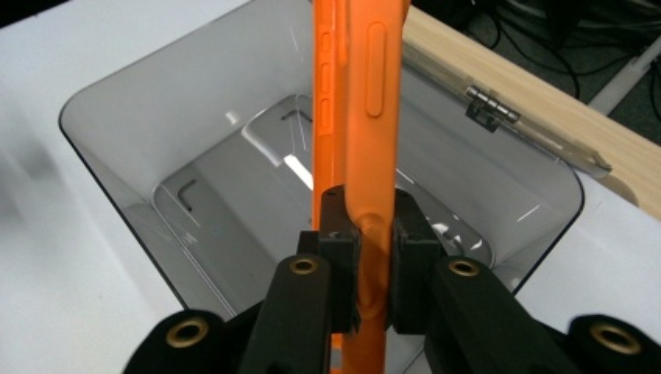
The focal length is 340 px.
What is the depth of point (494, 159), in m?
0.28
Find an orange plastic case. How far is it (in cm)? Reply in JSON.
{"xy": [359, 25], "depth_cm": 7.0}
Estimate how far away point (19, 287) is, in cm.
23.8
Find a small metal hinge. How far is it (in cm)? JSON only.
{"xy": [487, 111], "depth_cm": 18.0}
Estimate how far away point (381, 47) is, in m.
0.07
